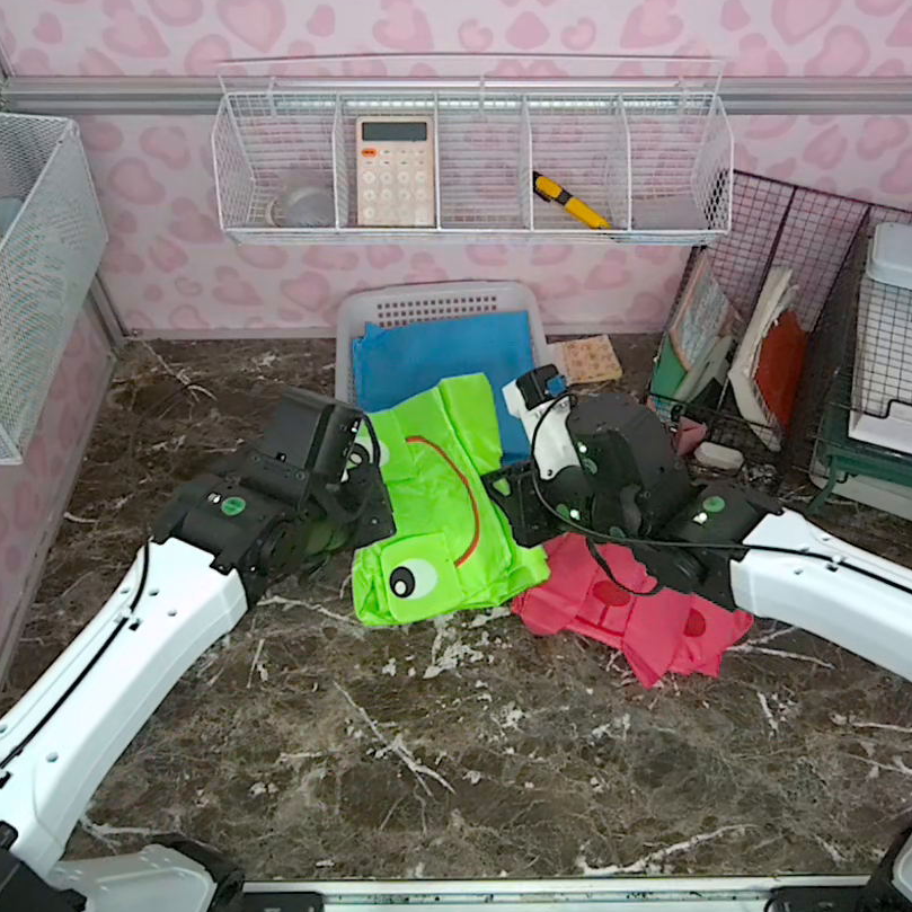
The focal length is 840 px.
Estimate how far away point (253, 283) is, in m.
1.21
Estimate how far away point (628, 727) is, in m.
0.87
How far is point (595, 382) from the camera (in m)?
1.17
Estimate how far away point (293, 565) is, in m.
0.56
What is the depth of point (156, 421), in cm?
113.9
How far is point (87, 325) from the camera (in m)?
1.21
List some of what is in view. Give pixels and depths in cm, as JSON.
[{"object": "white calculator", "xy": [395, 179], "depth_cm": 95.9}, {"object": "black wire rack", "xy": [911, 378], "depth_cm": 89.8}, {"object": "books in black rack", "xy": [769, 371], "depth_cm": 107.6}]
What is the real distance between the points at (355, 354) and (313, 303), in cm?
19.9
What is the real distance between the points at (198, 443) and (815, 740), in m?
0.81
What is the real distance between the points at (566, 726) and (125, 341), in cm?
83.4
